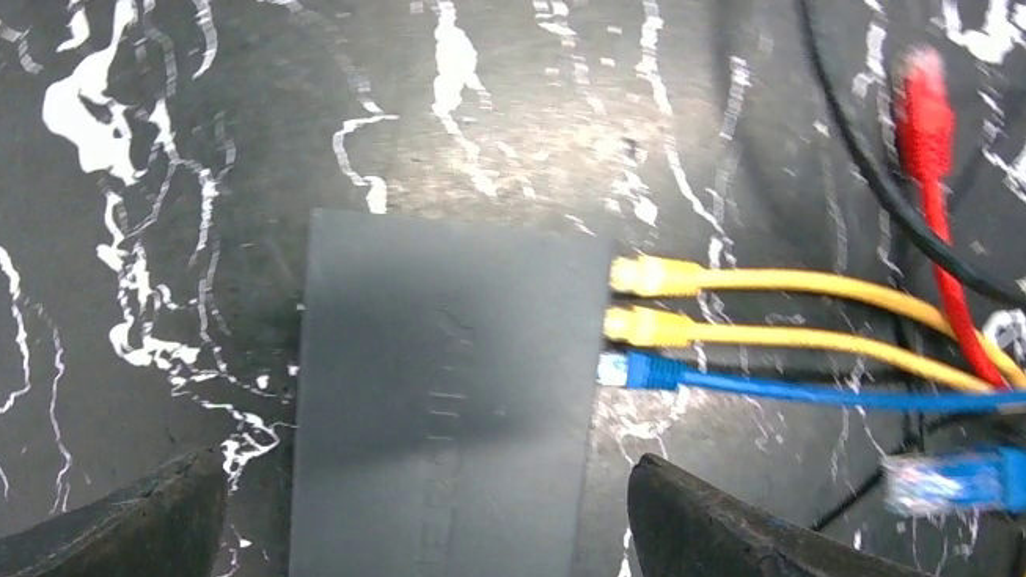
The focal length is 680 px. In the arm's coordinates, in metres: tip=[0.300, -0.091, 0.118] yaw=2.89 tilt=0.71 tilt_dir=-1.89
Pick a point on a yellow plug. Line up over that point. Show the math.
Yellow plug: at (644, 275)
Spot straight below the gripper: (414, 396)
Gap right in the image ≈ 0.079 m
Gap up in the image ≈ 0.040 m
Image right, in the arm's axes = (cos(yaw), sin(yaw)) = (cos(2.89), sin(2.89)) = (-0.969, 0.249)
Image up, in the arm's axes = (-sin(yaw), cos(yaw)) = (-0.249, -0.969)
Move = gap right * image right + gap up * image up = 0.079 * (-0.969, 0.249) + 0.040 * (-0.249, -0.969) = (-0.087, -0.019) m
Target = tip + move = (0.300, -0.091) + (-0.087, -0.019) = (0.213, -0.110) m
Distance to move = sqrt((-0.087)^2 + (-0.019)^2) = 0.089 m
Lined up already (within 0.02 m)? 0.089 >= 0.02, so no
